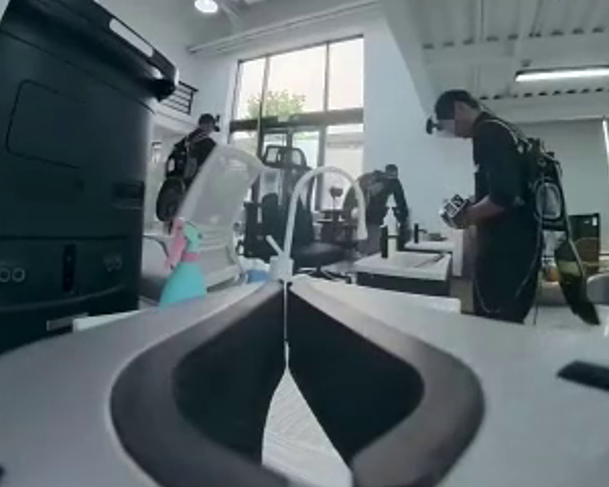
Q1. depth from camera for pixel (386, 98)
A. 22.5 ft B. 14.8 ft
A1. B

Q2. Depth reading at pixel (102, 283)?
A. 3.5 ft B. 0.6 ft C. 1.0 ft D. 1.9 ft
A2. D

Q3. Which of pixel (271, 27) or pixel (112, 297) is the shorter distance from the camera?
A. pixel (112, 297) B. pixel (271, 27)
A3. A

